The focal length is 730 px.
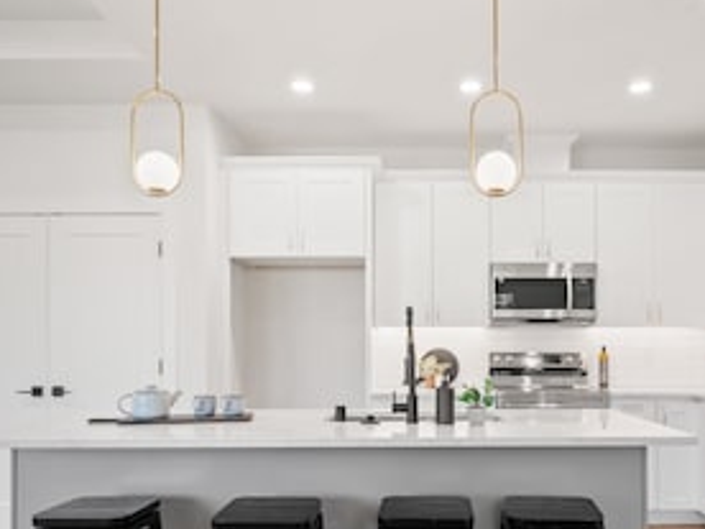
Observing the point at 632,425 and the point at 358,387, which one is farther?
the point at 358,387

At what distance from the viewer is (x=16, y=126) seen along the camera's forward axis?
5102 mm

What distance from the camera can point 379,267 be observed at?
17.9 feet

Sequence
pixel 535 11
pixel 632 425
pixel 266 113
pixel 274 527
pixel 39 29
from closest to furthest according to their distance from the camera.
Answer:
pixel 274 527
pixel 632 425
pixel 535 11
pixel 39 29
pixel 266 113

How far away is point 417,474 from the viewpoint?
278cm

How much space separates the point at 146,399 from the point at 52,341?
83.9 inches

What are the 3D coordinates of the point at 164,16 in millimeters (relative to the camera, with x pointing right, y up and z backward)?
(-896, 1191, -3816)

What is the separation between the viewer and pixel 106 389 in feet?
16.0

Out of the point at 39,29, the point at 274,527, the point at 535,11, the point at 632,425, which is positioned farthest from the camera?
the point at 39,29

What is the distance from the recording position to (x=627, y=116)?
5108mm

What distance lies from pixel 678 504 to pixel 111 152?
455 centimetres

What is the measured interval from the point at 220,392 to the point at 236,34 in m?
2.34

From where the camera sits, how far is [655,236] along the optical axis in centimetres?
533

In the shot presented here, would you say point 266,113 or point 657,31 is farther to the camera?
point 266,113

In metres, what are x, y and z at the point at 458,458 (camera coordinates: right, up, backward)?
(0.42, -0.77, -2.76)

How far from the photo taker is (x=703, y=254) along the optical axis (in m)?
5.28

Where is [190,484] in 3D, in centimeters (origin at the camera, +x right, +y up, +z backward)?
(-63, -88, -287)

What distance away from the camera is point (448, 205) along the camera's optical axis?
543cm

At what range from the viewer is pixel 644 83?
14.7 ft

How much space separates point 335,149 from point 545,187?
66.2 inches

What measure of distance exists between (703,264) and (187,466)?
4.16m

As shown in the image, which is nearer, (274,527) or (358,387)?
(274,527)

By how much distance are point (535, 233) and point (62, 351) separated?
3.39 meters
